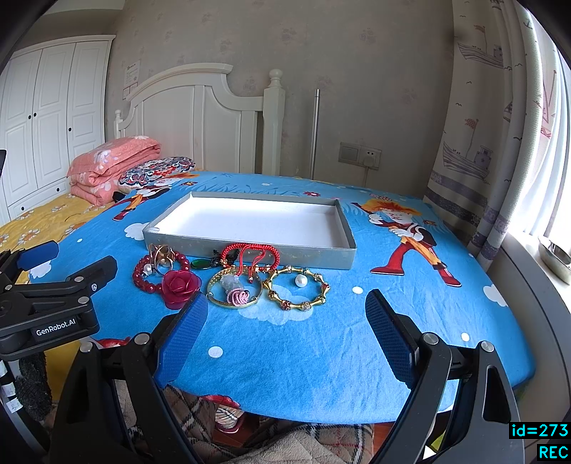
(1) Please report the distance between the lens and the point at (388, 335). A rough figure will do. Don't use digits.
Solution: Eight centimetres
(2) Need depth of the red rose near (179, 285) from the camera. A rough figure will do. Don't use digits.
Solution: Twenty centimetres
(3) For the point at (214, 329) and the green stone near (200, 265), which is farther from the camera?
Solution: The green stone near (200, 265)
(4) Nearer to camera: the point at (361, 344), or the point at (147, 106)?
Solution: The point at (361, 344)
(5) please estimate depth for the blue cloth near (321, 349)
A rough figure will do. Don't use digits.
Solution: Seventeen centimetres
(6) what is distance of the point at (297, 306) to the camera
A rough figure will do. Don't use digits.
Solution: Twenty-one centimetres
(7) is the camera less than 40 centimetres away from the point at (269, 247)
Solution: Yes
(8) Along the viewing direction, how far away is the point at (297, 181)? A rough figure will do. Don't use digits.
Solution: Sixty-one centimetres
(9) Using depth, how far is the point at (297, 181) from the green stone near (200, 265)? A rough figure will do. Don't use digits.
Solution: Forty-two centimetres
